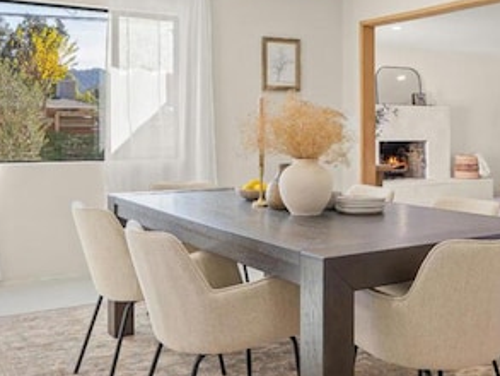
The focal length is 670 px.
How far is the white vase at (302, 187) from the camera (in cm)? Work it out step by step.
Edge pixels: (305, 158), (305, 217)
Real size ~ 23.9 cm
Apparent size = 217 - 158 = 59 px
Distance from the camera = focal length * real size / apparent size = 670 * 23.9 / 59 = 271.4 cm
